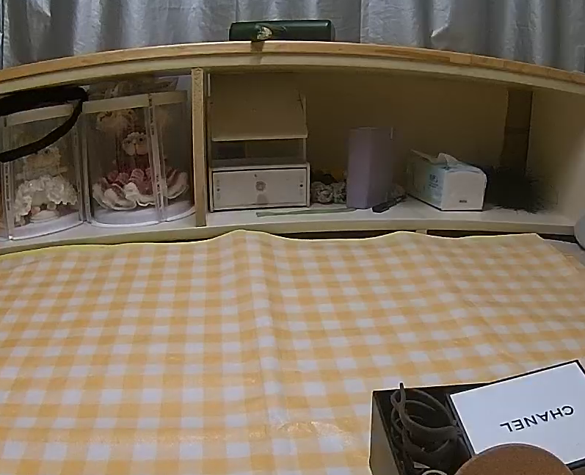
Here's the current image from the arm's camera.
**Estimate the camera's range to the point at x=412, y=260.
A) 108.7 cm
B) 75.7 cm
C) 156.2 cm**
B

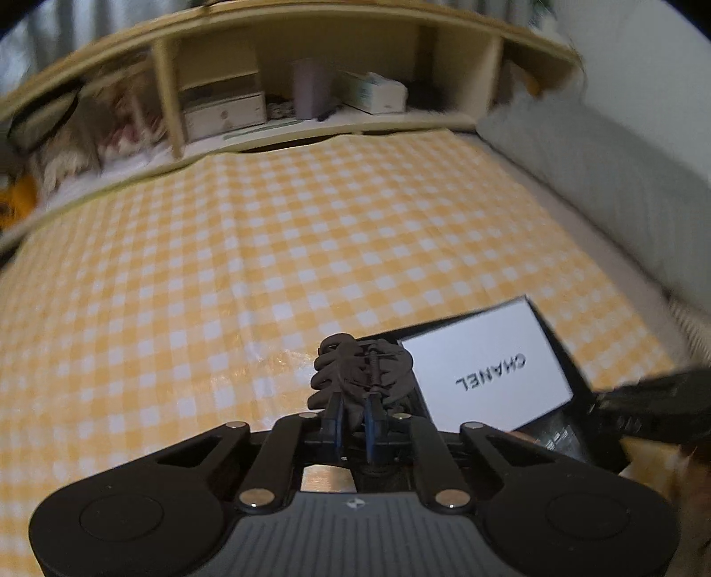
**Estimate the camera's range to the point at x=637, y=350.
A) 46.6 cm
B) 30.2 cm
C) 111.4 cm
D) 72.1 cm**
B

